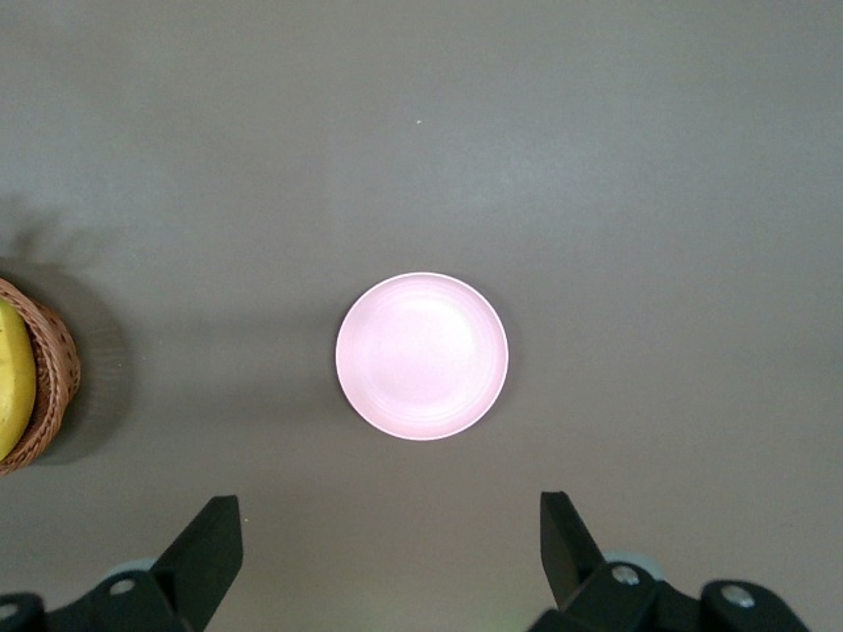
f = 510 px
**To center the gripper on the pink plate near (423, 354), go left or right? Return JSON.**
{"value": "right"}

